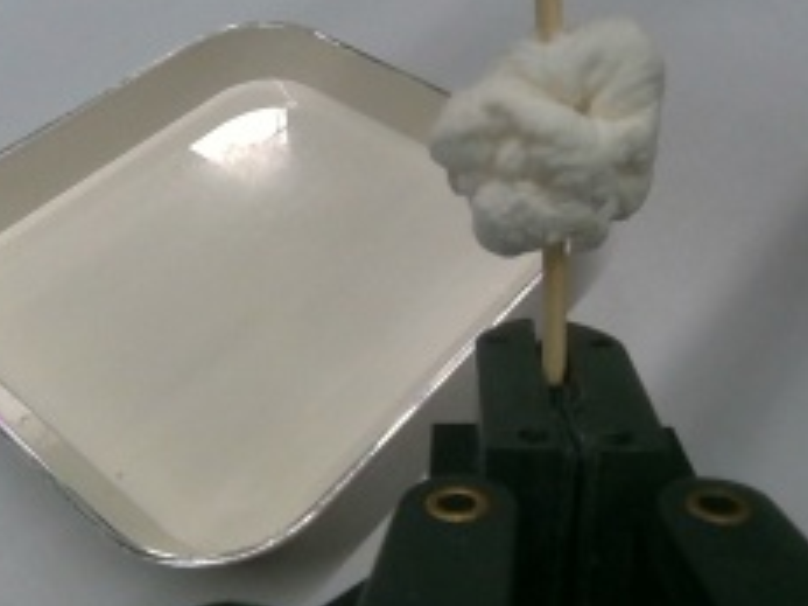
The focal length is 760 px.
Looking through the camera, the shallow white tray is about 8.1 inches away.
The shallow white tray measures 5.9 inches across.
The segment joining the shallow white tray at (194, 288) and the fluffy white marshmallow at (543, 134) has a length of 5.8 inches.
